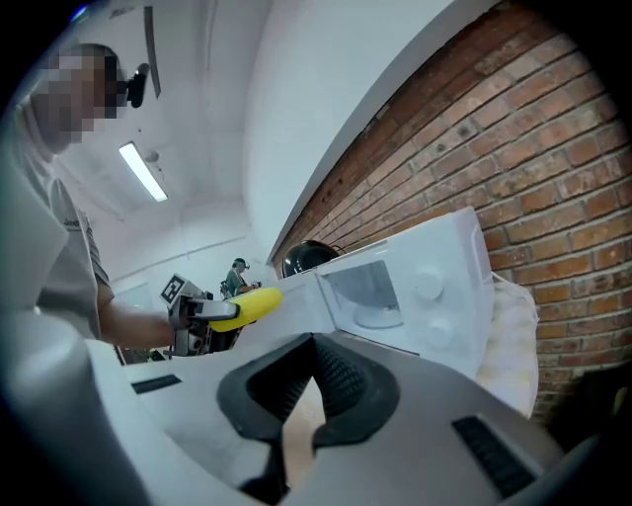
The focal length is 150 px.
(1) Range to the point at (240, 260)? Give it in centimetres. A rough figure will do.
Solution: Approximately 224 centimeters
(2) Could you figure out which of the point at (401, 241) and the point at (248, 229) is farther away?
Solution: The point at (248, 229)
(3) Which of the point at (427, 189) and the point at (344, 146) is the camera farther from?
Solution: The point at (344, 146)
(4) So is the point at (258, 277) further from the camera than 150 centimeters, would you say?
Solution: Yes
